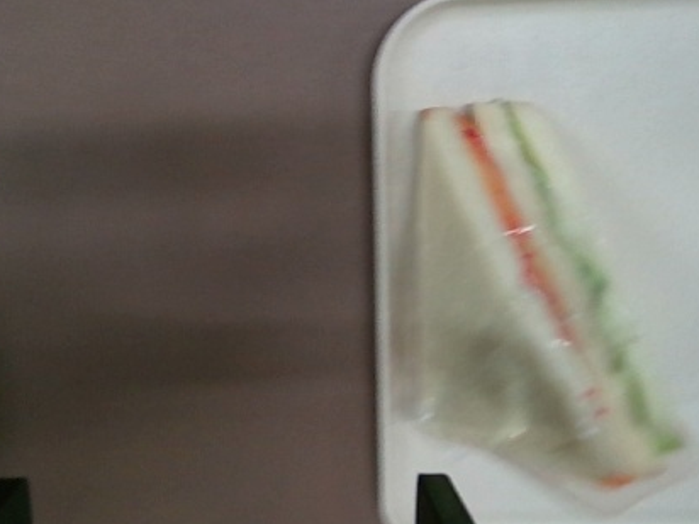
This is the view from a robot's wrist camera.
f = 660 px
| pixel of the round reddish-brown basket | Round reddish-brown basket not visible |
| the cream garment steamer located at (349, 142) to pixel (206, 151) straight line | Not in view |
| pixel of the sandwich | (531, 299) |
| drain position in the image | Drain not found |
